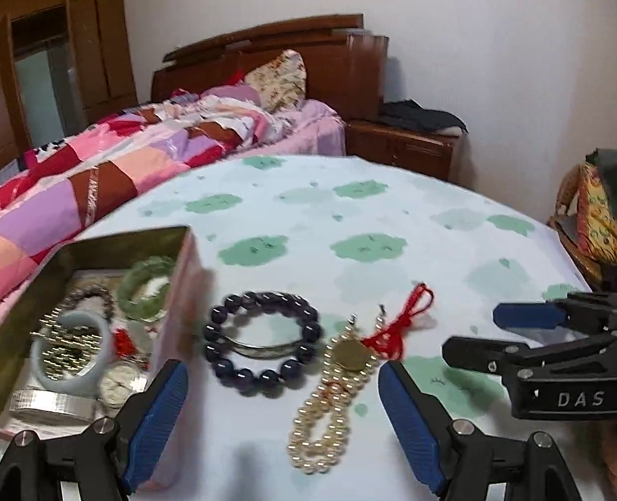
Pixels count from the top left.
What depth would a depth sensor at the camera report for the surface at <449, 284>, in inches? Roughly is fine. Approximately 9 in.
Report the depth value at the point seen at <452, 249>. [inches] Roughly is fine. Approximately 11 in.
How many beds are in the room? One bed.
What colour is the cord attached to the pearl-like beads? The cord is red.
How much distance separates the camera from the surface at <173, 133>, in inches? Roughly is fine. Approximately 39 in.
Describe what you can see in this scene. A table covered with a patterned cloth holds an open box of jewellery, with more beaded pieces lying beside it. Black gripper jaws with blue pads reach in from the bottom and right edges. Behind the table are a bed with a colourful cover and a wooden headboard, and a small wooden cabinet with dark cloth on top.
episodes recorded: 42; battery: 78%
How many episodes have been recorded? 42 episodes have been recorded.
